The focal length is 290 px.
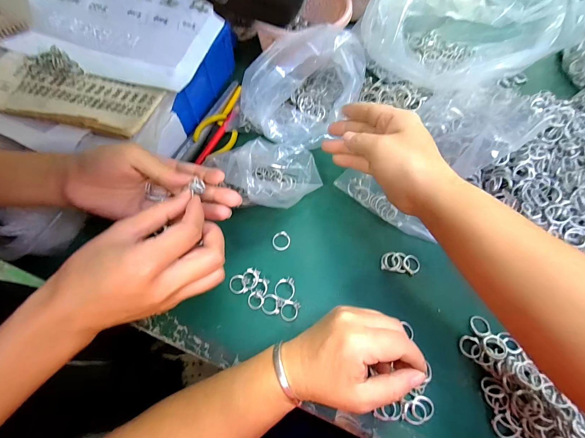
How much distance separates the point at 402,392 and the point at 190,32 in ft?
1.450

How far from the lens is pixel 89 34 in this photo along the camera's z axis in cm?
35.0

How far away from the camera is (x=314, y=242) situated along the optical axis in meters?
0.353

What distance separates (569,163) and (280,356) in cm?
37.7

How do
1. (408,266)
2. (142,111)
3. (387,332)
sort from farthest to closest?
(408,266) → (142,111) → (387,332)

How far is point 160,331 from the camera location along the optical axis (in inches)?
12.15

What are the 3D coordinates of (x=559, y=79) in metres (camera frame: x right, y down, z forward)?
(0.449, -0.235, 0.479)

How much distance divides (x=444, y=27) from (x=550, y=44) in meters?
0.192

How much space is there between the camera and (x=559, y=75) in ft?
1.574

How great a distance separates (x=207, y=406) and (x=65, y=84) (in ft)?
1.199

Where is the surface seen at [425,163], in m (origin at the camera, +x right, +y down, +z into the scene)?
(0.103, -0.043, 0.222)

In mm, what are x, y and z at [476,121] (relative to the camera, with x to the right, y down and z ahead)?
(227, -121, 352)

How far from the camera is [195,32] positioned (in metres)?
0.355

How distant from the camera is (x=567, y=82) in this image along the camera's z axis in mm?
473

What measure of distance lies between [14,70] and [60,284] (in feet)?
0.968

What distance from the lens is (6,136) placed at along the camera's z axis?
0.288 metres

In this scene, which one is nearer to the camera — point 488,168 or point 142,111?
point 142,111

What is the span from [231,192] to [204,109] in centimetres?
22.6

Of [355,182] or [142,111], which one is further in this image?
[355,182]

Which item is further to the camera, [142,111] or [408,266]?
[408,266]

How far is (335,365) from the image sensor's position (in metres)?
0.221

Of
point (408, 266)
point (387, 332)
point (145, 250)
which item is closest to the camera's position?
point (145, 250)

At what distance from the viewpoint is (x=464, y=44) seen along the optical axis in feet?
1.545
